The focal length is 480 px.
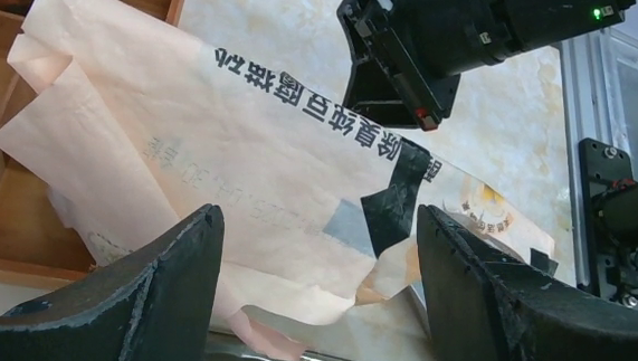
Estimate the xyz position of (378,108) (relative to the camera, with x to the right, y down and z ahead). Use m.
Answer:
(0.043, -0.052, 0.349)

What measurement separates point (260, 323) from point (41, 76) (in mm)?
132

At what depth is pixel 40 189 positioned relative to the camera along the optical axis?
1.127 feet

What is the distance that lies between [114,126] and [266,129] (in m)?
0.055

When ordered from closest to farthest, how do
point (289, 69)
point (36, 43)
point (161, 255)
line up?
point (161, 255) → point (36, 43) → point (289, 69)

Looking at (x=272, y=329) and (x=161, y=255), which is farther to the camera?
(x=272, y=329)

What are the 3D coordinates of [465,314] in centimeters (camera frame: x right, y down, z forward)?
(3.1, 2.8, 10.3)

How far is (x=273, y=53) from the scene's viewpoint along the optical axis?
461mm

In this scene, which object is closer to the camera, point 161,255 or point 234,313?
point 161,255

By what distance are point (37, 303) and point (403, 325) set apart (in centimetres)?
36.5

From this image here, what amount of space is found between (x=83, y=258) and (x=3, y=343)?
0.321 m

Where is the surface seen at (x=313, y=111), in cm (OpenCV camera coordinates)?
(-0.2, -2.8, 19.1)

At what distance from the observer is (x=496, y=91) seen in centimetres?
55.1

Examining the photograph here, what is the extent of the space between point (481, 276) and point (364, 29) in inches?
8.35

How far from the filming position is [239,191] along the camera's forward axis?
7.46 inches

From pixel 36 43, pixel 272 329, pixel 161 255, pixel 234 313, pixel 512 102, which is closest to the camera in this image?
pixel 161 255

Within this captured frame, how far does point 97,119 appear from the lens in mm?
152

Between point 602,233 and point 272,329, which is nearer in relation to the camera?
point 272,329

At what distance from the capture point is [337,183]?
207 mm

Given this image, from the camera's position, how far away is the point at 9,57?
5.57 inches

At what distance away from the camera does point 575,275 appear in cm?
49.4

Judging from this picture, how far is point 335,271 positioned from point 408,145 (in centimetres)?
6.7

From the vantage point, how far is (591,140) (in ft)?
1.837
